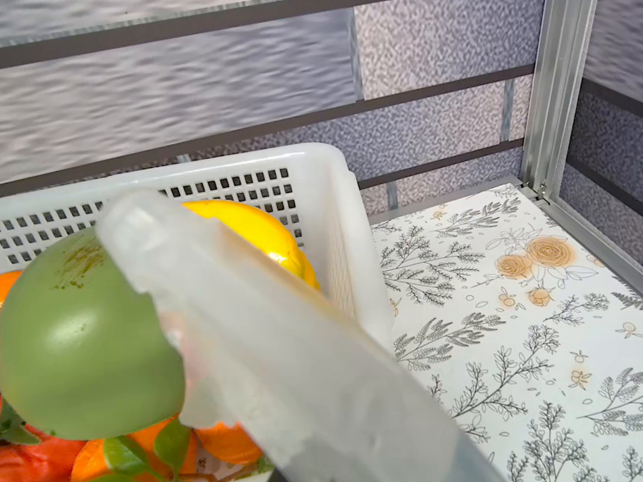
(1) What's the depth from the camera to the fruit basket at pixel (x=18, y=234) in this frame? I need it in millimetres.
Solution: 321 mm
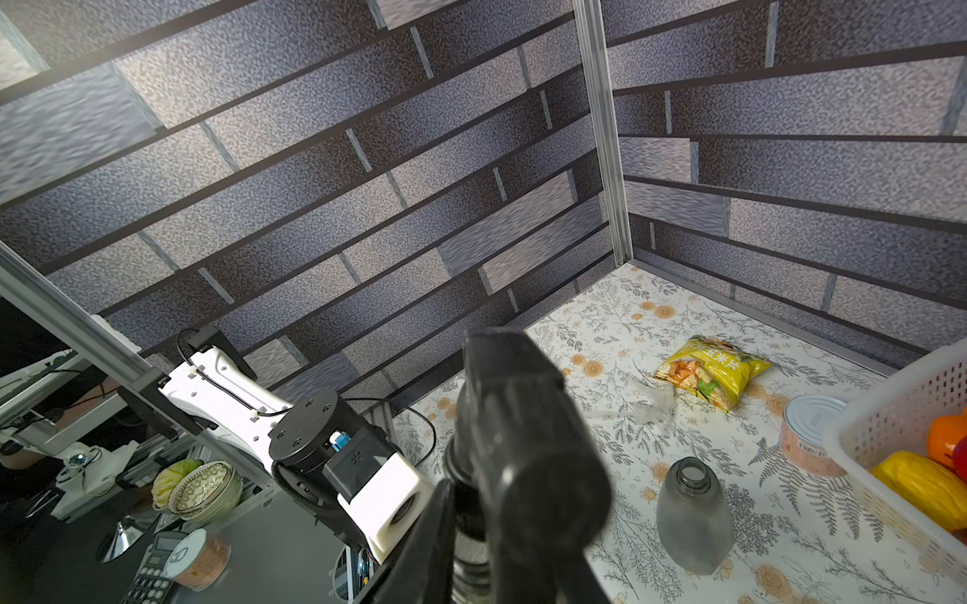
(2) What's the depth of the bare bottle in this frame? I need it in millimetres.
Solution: 361 mm
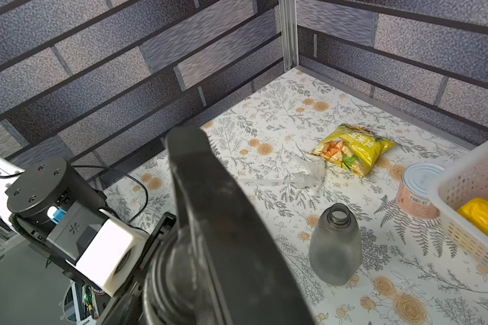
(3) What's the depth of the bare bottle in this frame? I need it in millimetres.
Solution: 400 mm
